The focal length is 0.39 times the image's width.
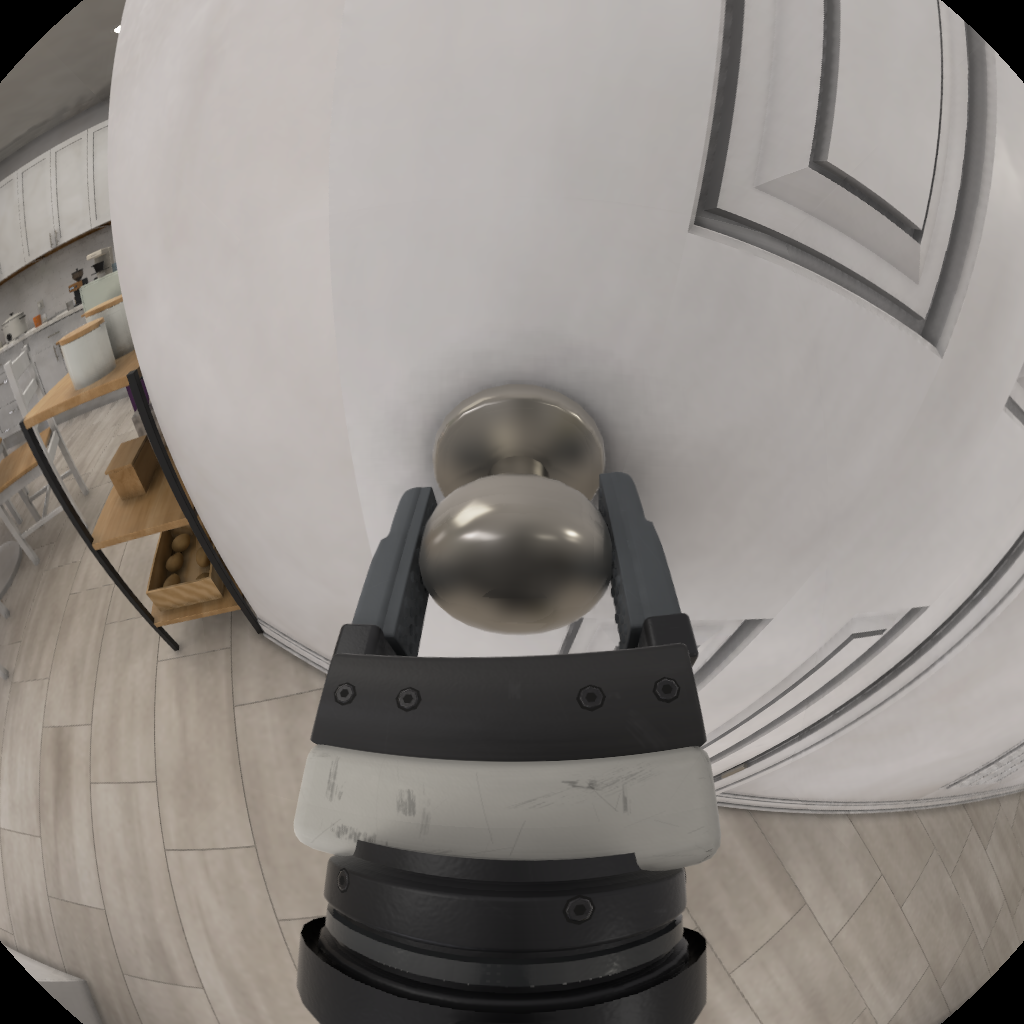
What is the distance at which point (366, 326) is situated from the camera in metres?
0.11

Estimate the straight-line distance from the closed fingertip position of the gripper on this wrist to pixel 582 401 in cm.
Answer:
4.0

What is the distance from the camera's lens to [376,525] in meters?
0.17

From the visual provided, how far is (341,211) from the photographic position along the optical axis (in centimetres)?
8.7

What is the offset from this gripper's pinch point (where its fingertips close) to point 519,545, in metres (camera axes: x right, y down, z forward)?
(0.000, 0.012, -0.040)

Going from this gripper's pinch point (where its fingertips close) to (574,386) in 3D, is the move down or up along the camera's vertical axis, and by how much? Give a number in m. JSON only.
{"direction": "up", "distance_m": 0.037}

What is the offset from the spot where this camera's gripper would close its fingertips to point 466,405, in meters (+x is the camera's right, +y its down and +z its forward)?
(-0.016, -0.030, -0.003)

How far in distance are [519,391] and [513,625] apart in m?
0.07

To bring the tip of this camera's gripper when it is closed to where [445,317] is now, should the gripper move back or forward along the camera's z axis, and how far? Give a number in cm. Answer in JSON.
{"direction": "back", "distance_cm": 1.8}

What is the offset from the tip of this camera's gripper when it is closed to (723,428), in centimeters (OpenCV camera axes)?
(7.7, -2.7, 0.4)

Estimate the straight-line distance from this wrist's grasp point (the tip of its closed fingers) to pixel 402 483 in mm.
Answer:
53

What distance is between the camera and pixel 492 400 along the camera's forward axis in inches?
4.88

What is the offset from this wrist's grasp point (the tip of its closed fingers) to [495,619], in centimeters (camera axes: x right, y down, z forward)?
(-0.6, 3.2, -2.7)

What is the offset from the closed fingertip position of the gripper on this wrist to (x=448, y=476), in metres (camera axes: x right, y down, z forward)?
(-0.024, -0.008, 0.013)

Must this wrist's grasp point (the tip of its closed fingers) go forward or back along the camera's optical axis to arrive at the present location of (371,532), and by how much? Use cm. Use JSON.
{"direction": "forward", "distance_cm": 4.6}

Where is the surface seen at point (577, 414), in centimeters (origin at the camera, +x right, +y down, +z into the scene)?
(2.1, -3.2, 12.7)

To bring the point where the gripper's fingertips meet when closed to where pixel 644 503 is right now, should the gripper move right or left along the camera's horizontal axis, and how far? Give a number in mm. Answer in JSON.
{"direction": "right", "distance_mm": 53}

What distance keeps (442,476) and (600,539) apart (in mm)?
69

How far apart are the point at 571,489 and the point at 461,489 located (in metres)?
0.03

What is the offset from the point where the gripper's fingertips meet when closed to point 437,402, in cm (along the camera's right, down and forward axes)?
(-2.7, -3.3, 0.2)
